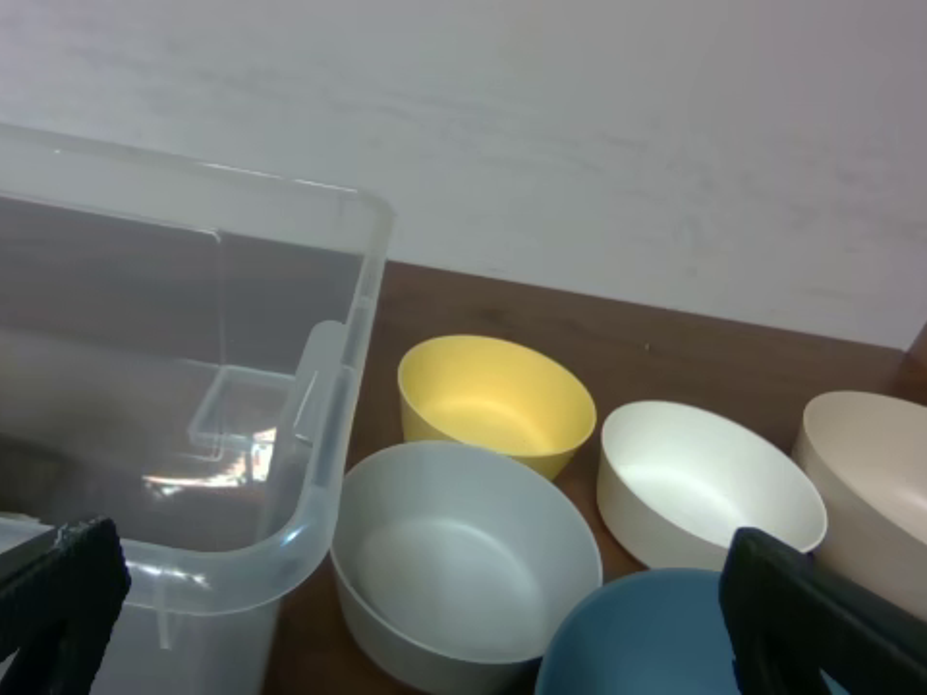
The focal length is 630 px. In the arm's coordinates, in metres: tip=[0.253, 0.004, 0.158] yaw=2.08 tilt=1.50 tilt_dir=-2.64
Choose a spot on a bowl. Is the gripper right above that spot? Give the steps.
Bowl: at (464, 541)
Spot straight below the gripper: below the picture
Error right in the picture ≈ 0.045 m
Error up in the picture ≈ 0.163 m
Picture right, in the arm's axes = (cos(yaw), sin(yaw)) = (cos(2.08), sin(2.08)) = (-0.487, 0.873)
Picture up, in the arm's axes = (-sin(yaw), cos(yaw)) = (-0.873, -0.487)
Move = error right * picture right + error up * picture up = 0.045 * (-0.487, 0.873) + 0.163 * (-0.873, -0.487) = (-0.164, -0.040) m
Goal = tip + move = (0.253, 0.004) + (-0.164, -0.040) = (0.089, -0.036) m
Distance to move = sqrt((-0.164)^2 + (-0.040)^2) = 0.169 m
Lined up (within 0.02 m)? 0.169 >= 0.02, so no
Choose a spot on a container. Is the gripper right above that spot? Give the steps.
Container: at (700, 481)
Spot straight below the gripper: below the picture
Error right in the picture ≈ 0.196 m
Error up in the picture ≈ 0.232 m
Picture right, in the arm's axes = (cos(yaw), sin(yaw)) = (cos(2.08), sin(2.08)) = (-0.487, 0.873)
Picture up, in the arm's axes = (-sin(yaw), cos(yaw)) = (-0.873, -0.487)
Move = error right * picture right + error up * picture up = 0.196 * (-0.487, 0.873) + 0.232 * (-0.873, -0.487) = (-0.298, 0.058) m
Goal = tip + move = (0.253, 0.004) + (-0.298, 0.058) = (-0.045, 0.062) m
Distance to move = sqrt((-0.298)^2 + 0.058^2) = 0.304 m
Lined up (within 0.02 m)? 0.304 >= 0.02, so no
